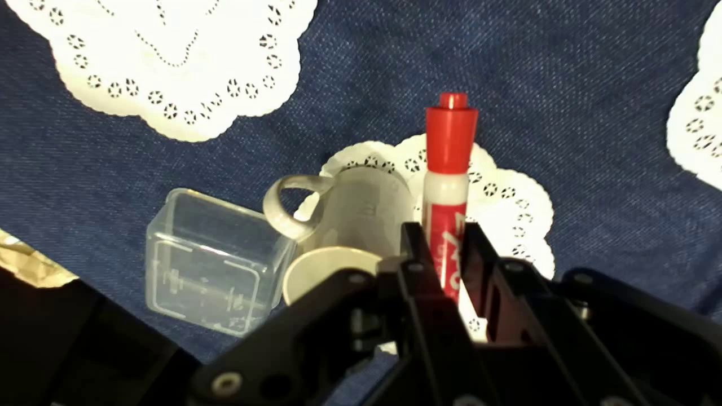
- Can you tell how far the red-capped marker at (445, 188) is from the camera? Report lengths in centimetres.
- 15.5 centimetres or so.
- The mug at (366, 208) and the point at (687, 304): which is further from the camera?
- I think the point at (687, 304).
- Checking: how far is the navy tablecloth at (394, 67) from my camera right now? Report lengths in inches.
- Roughly 12.3 inches from the viewpoint.
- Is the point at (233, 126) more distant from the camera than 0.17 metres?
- yep
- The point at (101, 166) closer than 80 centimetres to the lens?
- yep
